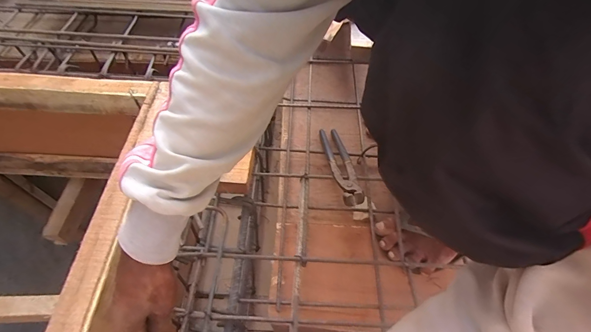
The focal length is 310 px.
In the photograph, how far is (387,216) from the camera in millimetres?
542

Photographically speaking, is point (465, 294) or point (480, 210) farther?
point (465, 294)

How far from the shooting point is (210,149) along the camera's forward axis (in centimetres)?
29.3

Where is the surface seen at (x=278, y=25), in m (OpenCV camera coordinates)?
(-0.015, -0.117, 0.257)

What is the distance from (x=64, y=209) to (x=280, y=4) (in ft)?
3.069

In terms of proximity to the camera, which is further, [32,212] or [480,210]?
[32,212]

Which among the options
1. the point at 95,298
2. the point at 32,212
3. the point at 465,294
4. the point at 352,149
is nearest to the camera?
the point at 465,294

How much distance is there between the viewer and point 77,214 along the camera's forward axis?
837 millimetres

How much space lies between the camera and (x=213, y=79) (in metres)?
0.266

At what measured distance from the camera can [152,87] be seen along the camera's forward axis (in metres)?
0.589

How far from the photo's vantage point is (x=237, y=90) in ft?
0.894

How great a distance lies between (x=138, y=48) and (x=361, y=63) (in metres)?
0.535

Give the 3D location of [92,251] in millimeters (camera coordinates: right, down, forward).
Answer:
(-270, 114, 409)

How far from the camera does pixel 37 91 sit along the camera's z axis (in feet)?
1.883

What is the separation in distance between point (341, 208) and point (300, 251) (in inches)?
5.58

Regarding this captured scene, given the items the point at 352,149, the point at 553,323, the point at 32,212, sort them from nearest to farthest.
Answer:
1. the point at 553,323
2. the point at 352,149
3. the point at 32,212

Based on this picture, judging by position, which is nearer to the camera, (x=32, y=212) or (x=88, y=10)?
(x=88, y=10)

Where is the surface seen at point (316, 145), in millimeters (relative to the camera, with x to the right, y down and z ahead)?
(46, -45, 661)

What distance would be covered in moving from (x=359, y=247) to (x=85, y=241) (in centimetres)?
41.5

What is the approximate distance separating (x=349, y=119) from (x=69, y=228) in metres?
0.787

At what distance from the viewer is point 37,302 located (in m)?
0.615

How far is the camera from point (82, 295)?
379 millimetres

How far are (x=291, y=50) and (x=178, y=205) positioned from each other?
0.180 m
